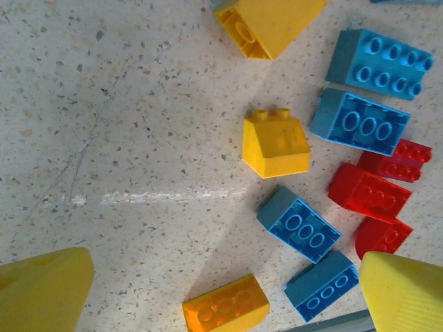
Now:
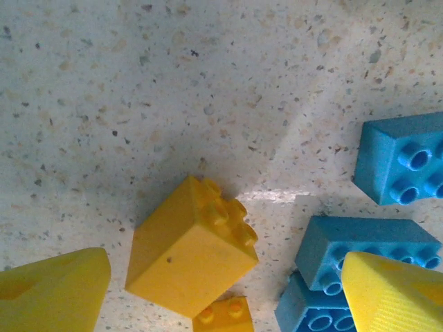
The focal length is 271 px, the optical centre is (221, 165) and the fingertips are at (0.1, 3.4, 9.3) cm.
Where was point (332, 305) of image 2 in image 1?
[362, 97]
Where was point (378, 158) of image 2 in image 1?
out of view
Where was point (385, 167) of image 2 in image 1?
out of view
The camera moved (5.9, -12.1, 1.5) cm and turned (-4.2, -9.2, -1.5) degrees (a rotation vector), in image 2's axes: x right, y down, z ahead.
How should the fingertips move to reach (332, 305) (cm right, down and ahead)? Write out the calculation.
Match in image 1: (362, 97)
Lens distortion: small
Without the rotation = (362, 97) rotated by (4.2, 9.2, 1.5) degrees = (429, 72)
Parallax in y = 72 - 305 = -233 px
Pixels from centre = 72 - 165 = -93 px
Depth = (focal length × move down - pixels from centre × move ahead) / parallax = (271 × (-12.1) - (-93) × 1.5) / (-233) = (-3279.1 - (-139.5)) / (-233) = -3139.6 / (-233) = 13.5 cm
Right of the camera = (x - centre x) × depth / focal length = (332 - 221) × 13.5 / 271 = 5.5 cm
Down from the camera = (y - centre y) × depth / focal length = (305 - 165) × 13.5 / 271 = 7.0 cm
From the fingertips = (right, down, depth) - fingertips = (5.5, 7.0, 13.5) - (0.1, 3.4, 9.3) = (5.4, 3.6, 4.2) cm
Is that point where the fingertips would close? no
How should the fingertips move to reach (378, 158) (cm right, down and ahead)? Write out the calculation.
Match in image 1: out of view, so can't triangulate
Depth ≈ 10.9 cm
Right of the camera = (x - centre x) × depth / focal length = (378 - 221) × 10.9 / 271 = 6.3 cm
Down from the camera = (y - centre y) × depth / focal length = (158 - 165) × 10.9 / 271 = -0.3 cm
From the fingertips = (right, down, depth) - fingertips = (6.3, -0.3, 10.9) - (0.1, 3.4, 9.3) = (6.2, -3.7, 1.6) cm
Is that point where the fingertips would close? no
